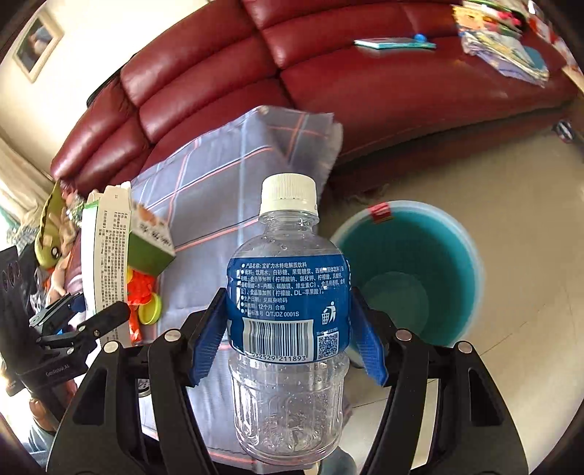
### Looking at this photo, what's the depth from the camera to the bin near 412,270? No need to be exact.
~43 centimeters

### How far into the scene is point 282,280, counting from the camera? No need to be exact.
~9 centimeters

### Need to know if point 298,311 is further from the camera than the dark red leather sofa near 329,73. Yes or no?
No

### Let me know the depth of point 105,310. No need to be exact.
~13 centimeters

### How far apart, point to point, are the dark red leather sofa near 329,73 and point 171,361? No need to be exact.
~80 centimeters

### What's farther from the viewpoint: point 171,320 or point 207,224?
Point 207,224

